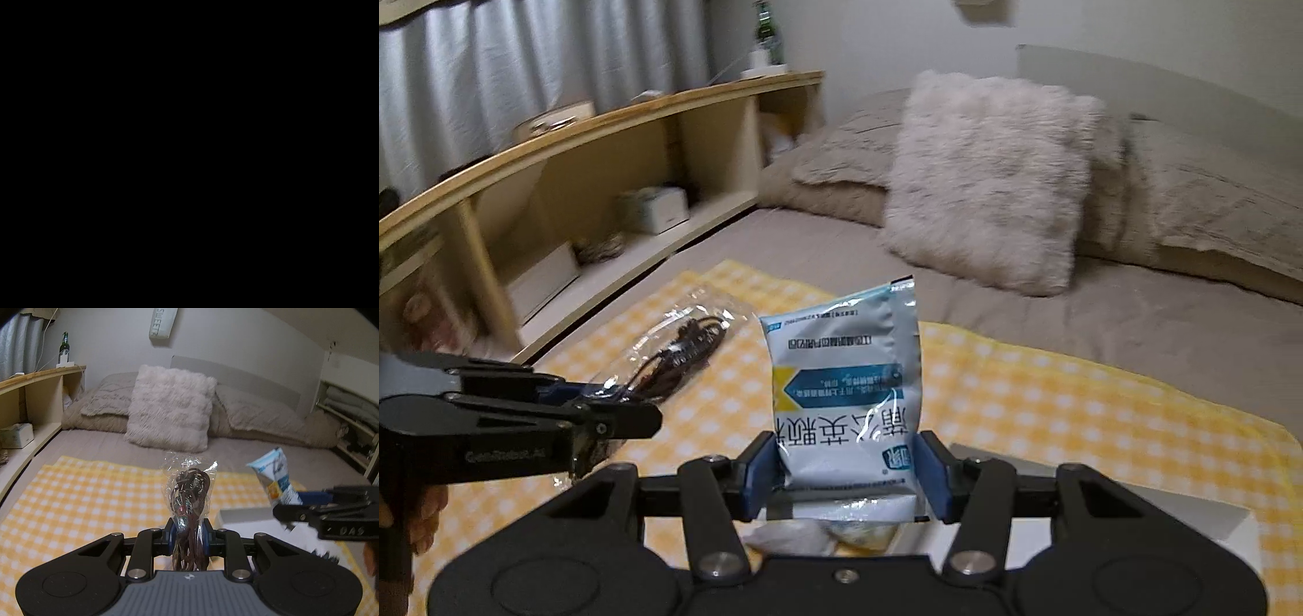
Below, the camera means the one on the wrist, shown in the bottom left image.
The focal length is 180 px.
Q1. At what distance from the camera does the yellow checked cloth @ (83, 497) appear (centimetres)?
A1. I'd say 40.6 cm.

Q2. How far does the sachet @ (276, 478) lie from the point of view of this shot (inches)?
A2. Looks like 6.6 in.

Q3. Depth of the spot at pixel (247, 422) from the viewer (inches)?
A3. It's roughly 35.5 in from the lens.

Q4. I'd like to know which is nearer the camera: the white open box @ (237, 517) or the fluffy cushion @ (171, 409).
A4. It's the white open box.

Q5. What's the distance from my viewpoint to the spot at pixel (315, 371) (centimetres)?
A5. Roughly 109.7 cm.

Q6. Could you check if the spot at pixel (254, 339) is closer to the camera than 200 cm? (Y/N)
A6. Y

